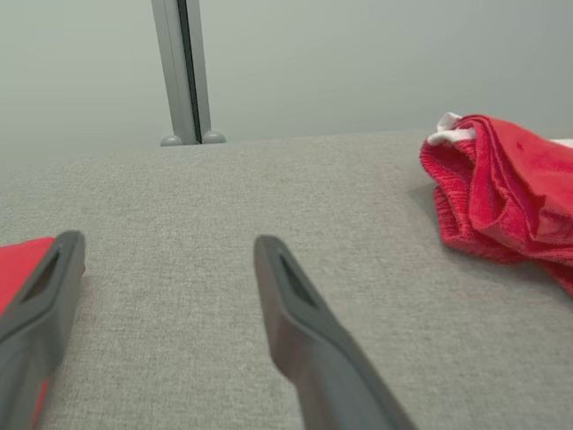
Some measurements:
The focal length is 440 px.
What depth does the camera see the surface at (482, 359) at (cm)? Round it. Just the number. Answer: 22
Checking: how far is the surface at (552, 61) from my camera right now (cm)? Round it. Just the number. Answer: 69
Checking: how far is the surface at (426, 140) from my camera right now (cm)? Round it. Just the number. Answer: 31
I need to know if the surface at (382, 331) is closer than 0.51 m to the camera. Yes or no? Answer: yes
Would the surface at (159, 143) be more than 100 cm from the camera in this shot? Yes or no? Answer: no
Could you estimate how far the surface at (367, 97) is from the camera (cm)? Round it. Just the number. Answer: 70
